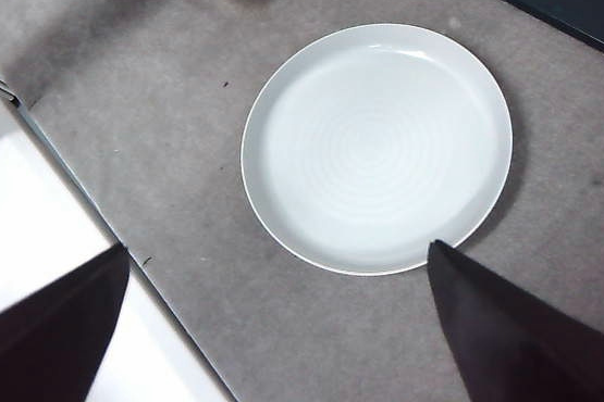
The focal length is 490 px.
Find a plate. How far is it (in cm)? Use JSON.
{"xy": [377, 141], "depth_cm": 35.1}
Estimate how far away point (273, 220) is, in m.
0.347
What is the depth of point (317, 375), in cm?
31.2
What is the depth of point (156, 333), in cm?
36.0
